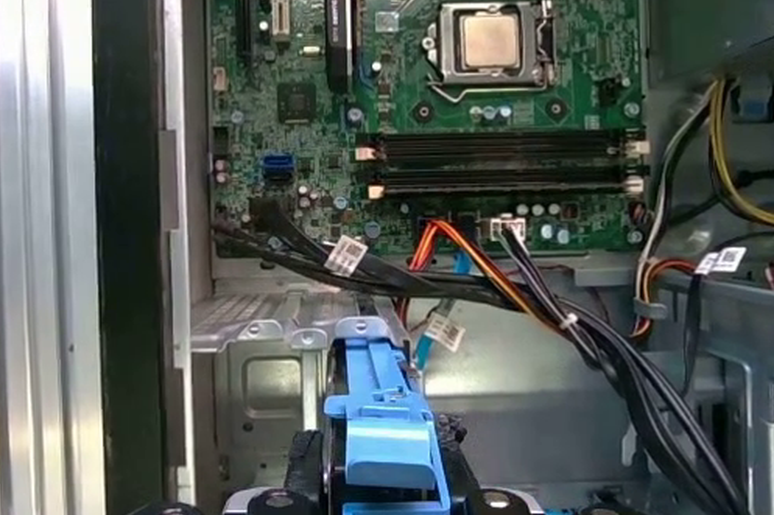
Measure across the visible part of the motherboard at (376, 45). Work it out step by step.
Real span ≈ 24.2 cm
Edge pixels: (211, 45), (640, 45)
Span in the image = 640 − 211 = 429 px
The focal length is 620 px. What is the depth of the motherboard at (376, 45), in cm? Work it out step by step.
Depth = focal length × real span / span in the image = 620 × 24.2 / 429 = 35.0 cm
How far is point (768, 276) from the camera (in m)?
0.294
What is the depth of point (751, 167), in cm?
35.6
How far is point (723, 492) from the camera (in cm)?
24.3
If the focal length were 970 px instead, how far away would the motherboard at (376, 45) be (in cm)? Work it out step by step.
Depth = focal length × real span / span in the image = 970 × 24.2 / 429 = 54.7 cm
